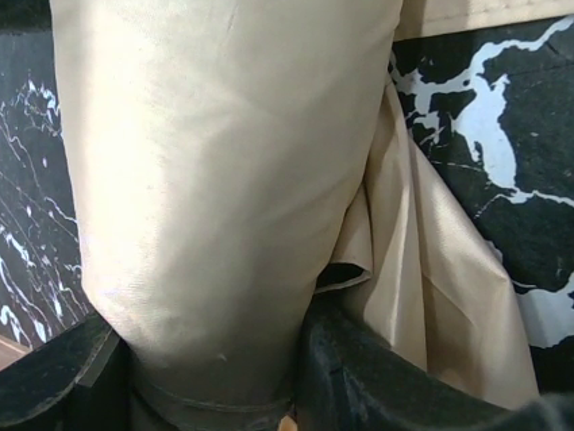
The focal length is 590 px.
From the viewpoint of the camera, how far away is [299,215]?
0.100m

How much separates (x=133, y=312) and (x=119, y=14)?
0.050m

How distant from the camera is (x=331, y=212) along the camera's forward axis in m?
0.105

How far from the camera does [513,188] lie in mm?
106

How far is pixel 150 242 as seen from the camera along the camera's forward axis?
97 millimetres

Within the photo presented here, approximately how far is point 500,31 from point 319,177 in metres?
0.039

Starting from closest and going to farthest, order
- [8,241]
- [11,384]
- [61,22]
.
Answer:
[11,384], [61,22], [8,241]

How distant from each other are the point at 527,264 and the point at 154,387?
0.232 feet

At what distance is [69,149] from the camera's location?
10.4cm

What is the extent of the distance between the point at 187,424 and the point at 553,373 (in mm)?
67

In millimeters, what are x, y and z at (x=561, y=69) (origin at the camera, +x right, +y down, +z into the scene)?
(43, -23, 96)

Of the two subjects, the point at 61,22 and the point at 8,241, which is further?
the point at 8,241

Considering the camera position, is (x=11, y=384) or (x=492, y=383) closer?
(x=11, y=384)

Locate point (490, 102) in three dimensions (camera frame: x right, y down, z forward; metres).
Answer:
(0.035, -0.020, 0.105)

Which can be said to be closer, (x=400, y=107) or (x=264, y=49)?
(x=264, y=49)

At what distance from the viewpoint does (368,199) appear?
0.115m

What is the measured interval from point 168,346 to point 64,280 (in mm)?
213

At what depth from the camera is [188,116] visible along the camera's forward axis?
0.090 m

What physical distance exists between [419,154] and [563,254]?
3.0 cm

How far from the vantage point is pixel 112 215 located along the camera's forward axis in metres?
0.099

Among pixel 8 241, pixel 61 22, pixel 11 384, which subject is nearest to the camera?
pixel 11 384

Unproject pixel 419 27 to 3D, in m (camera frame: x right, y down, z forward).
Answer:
(0.025, -0.035, 0.112)

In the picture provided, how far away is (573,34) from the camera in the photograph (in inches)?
3.67
